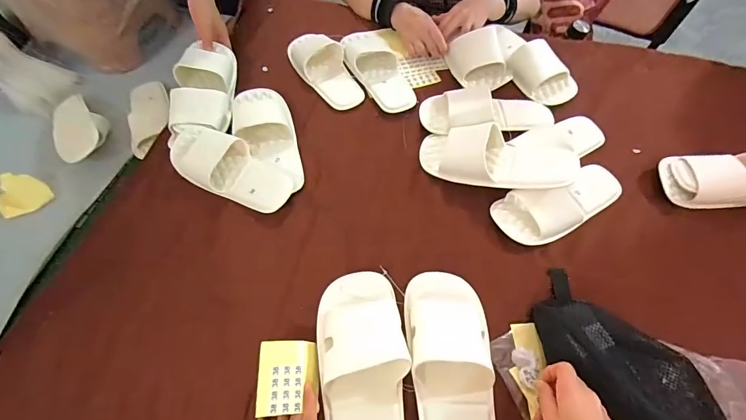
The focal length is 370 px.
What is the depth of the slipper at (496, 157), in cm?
62.5
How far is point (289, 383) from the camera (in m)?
0.459
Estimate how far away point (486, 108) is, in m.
0.670
